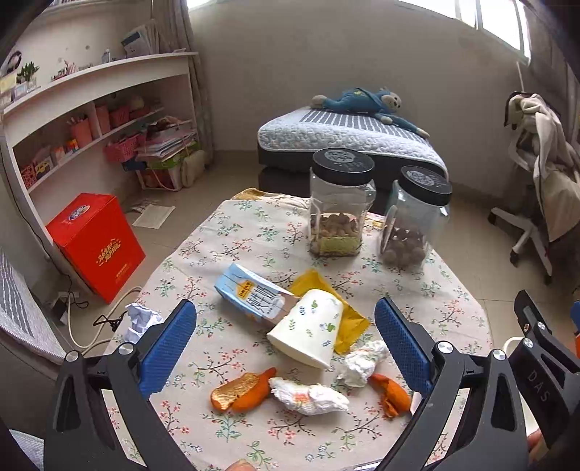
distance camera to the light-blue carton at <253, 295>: 29.1 cm.
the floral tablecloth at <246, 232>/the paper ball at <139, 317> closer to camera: The paper ball.
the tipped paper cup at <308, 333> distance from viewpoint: 22.6 cm.
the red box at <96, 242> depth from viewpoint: 51.4 cm.
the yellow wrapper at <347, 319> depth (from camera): 27.9 cm.
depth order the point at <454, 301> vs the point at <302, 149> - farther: The point at <302, 149>.
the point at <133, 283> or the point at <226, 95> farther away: The point at <226, 95>.
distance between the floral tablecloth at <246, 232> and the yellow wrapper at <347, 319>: 25.2 cm.
